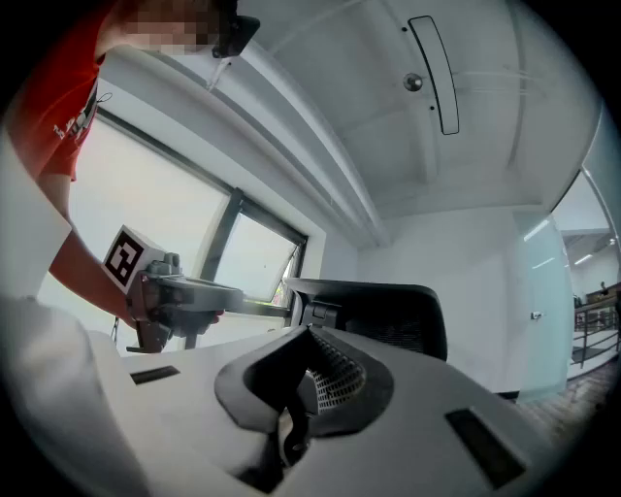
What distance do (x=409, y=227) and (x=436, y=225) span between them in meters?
0.334

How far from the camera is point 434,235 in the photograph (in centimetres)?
147.1

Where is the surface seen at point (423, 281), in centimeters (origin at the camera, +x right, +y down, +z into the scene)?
(126.8, 37.3, 139.7)

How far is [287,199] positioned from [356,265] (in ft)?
4.257

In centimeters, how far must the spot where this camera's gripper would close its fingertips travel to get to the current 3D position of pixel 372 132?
207.0

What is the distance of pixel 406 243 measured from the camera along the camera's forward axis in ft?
5.417

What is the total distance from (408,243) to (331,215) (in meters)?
1.029

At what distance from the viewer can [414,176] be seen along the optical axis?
5.833ft

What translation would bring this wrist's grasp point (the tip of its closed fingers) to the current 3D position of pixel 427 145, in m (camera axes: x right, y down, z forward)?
(1.459, -1.339, 1.209)

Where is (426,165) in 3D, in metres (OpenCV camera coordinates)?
(1.594, -1.142, 1.559)

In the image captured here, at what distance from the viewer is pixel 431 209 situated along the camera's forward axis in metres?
1.564

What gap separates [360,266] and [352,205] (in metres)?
0.878

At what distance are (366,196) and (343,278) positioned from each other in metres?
0.965

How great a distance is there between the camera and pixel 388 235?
1744 mm

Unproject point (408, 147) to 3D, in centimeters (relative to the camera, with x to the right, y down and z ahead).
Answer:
(124.6, -128.7, 144.3)

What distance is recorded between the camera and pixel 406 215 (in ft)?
5.772

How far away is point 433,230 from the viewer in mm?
1491

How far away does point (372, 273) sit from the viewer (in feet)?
5.861

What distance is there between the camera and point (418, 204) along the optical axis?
1683 mm

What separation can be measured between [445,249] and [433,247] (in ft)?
0.504
